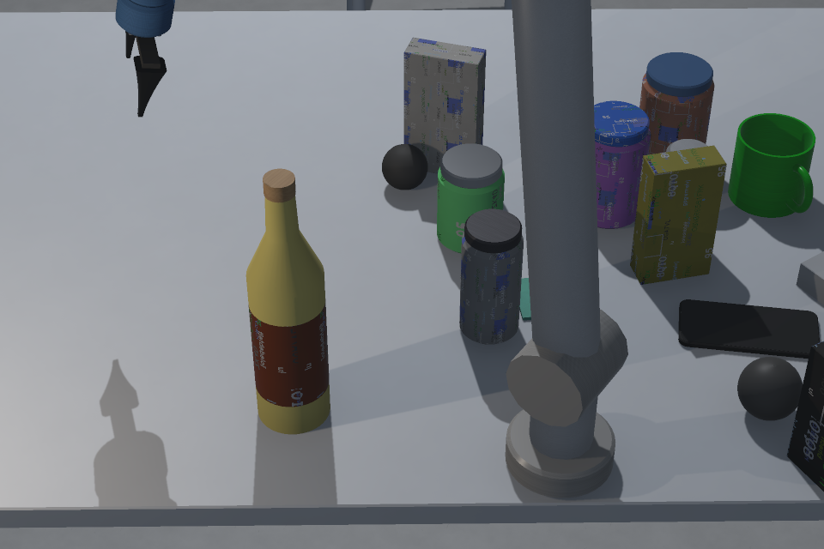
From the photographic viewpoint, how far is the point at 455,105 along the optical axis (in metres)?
1.890

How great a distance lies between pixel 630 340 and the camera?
173.2 centimetres

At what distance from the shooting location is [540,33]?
1.263m

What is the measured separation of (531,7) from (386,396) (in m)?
0.549

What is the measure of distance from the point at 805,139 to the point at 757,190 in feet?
0.295

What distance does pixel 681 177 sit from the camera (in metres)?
1.713

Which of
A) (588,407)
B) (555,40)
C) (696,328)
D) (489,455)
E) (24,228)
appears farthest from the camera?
(24,228)

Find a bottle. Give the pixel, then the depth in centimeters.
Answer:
[287, 317], 151.8 centimeters

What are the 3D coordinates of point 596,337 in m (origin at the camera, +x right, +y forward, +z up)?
(0.172, 1.466, -0.059)

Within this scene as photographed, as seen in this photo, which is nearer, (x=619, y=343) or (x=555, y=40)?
(x=555, y=40)

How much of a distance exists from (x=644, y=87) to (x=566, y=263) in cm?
55.9

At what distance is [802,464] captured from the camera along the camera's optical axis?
157.8 centimetres

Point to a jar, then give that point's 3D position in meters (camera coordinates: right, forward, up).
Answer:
[467,189], at (0.063, 1.782, 0.097)

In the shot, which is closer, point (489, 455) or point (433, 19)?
point (489, 455)

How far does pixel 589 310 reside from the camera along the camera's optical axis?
1.439 metres

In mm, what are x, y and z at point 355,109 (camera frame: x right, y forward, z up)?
(-74, 2074, 218)

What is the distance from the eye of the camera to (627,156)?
5.928 ft

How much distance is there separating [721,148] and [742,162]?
0.133 metres

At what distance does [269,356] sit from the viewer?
1.556 metres
